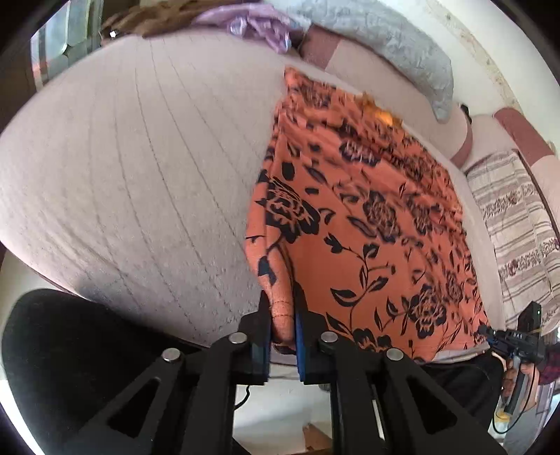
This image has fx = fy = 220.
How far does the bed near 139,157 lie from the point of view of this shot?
17.2 cm.
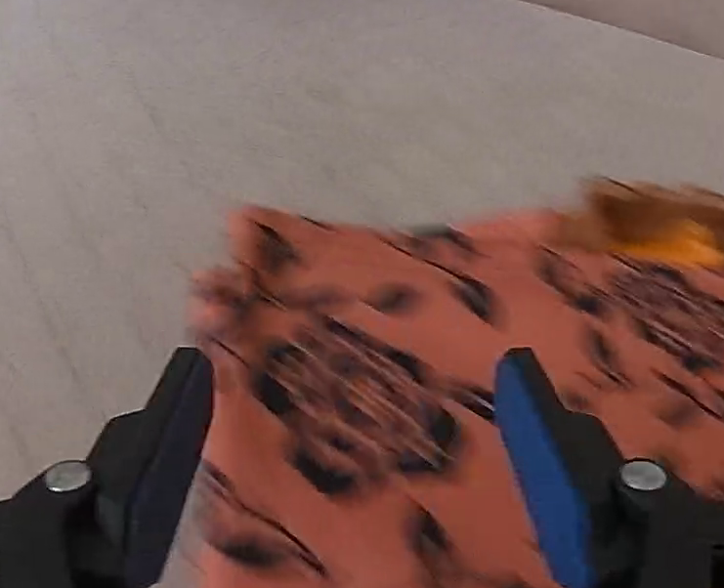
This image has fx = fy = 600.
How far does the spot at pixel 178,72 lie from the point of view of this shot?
35.0 cm.
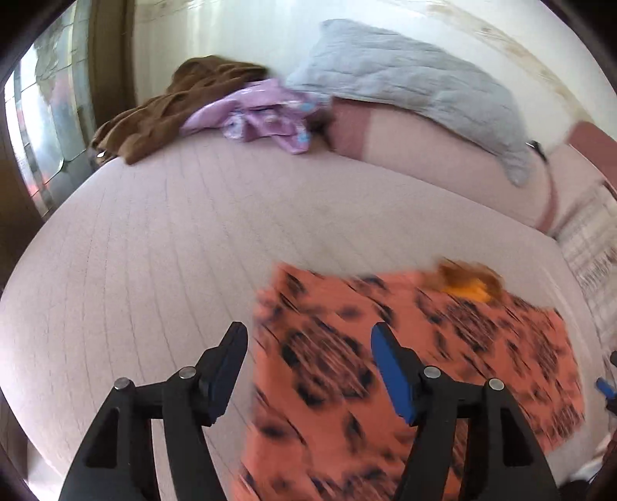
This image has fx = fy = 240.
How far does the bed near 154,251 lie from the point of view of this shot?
24.8 cm.
